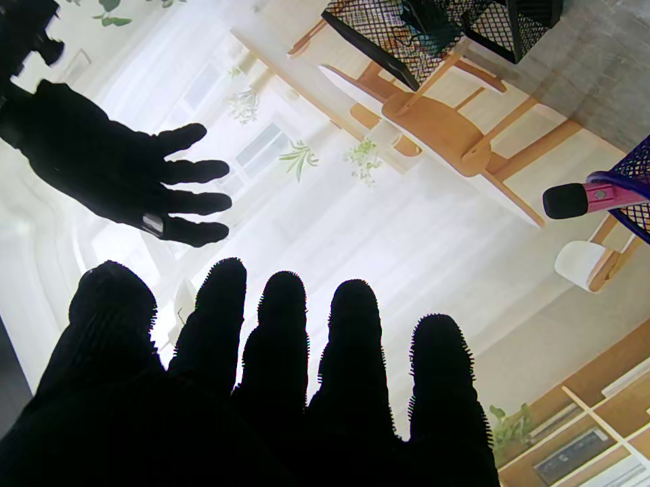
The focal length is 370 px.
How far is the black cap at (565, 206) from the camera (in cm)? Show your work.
Actual span ≈ 1.7 cm
Endpoints: (562, 184), (568, 218)
Apparent span = √((568 - 562)² + (218 - 184)²) = 35 px
Distance = focal length × actual span / apparent span = 370 × 1.7 / 35 = 18.0 cm
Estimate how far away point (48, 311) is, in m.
0.844
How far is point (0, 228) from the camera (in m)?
1.012
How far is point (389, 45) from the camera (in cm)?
29.8
